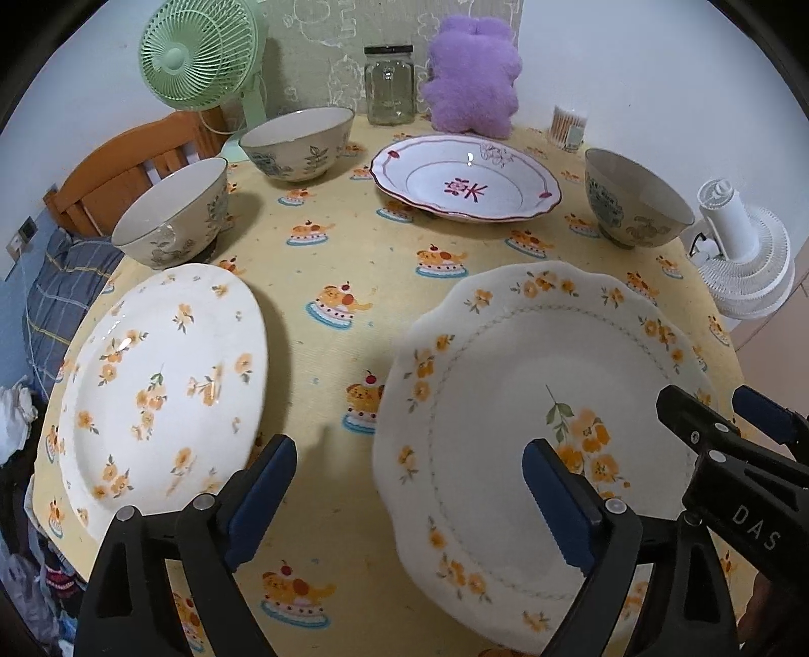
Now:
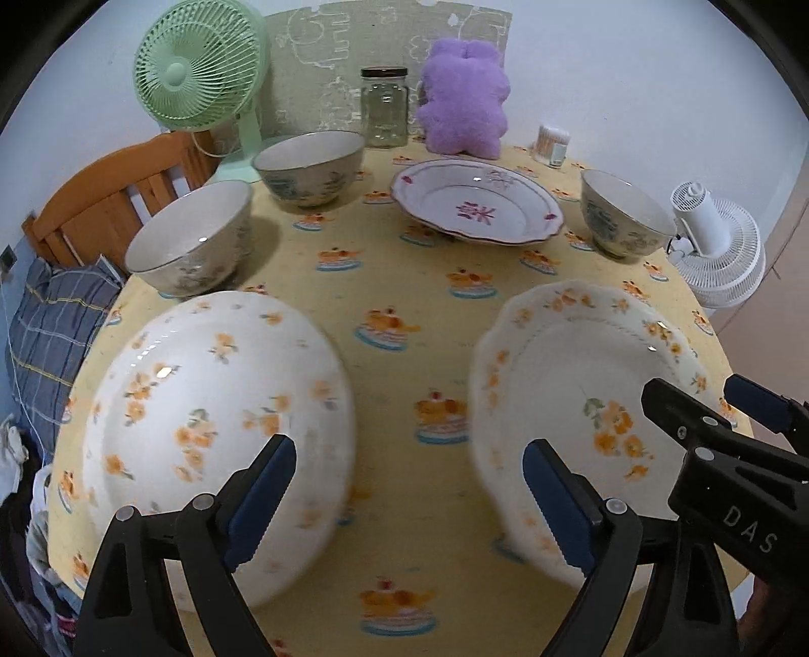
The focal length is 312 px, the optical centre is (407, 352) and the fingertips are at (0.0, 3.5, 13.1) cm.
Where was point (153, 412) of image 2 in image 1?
[122, 374]
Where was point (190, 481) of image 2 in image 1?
[141, 439]
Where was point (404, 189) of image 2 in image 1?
[386, 164]
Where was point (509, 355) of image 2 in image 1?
[452, 342]
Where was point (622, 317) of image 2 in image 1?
[613, 311]
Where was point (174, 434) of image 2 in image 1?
[135, 396]
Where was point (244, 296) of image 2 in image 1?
[204, 269]
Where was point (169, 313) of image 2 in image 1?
[143, 284]
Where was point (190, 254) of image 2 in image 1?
[161, 229]
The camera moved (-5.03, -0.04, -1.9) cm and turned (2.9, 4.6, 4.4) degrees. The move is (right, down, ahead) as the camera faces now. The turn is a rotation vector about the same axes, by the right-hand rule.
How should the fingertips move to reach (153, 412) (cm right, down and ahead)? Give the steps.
Match in image 1: (122, 374)
Lens distortion: too large to triangulate
Depth by eye ≈ 16.4 cm
Right of the camera ≈ -18.1 cm
Down from the camera ≈ 4.2 cm
Offset = (right, down, depth) - fingertips = (-18.1, 4.2, 16.4) - (0.0, 3.5, 13.1) = (-18.1, 0.7, 3.3) cm
Is that point where the fingertips would close? no
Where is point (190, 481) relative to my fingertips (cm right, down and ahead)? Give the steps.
Match in image 1: (141, 439)
Lens distortion: too large to triangulate
Depth by eye ≈ 14.6 cm
Right of the camera ≈ -13.4 cm
Down from the camera ≈ 8.0 cm
Offset = (right, down, depth) - fingertips = (-13.4, 8.0, 14.6) - (0.0, 3.5, 13.1) = (-13.4, 4.5, 1.5) cm
Is that point where the fingertips would close? no
